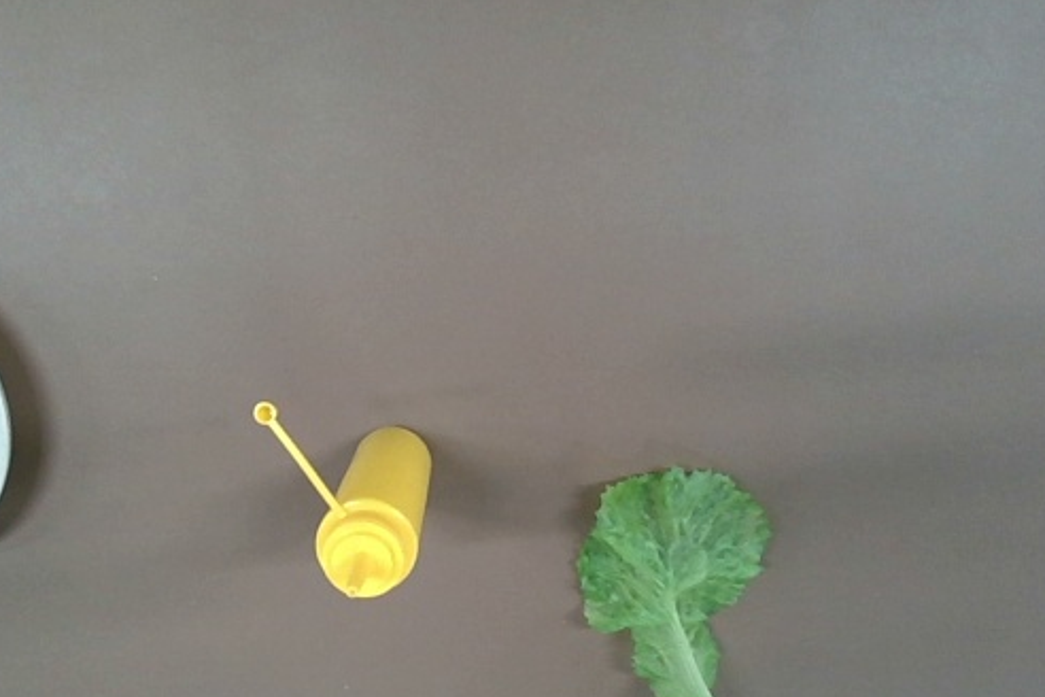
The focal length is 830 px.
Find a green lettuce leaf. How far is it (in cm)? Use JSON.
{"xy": [674, 547], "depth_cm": 49.4}
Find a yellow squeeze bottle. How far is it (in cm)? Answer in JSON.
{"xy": [372, 525], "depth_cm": 36.5}
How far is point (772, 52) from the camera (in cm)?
43.5
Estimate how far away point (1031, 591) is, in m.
0.512
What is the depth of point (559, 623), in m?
0.536
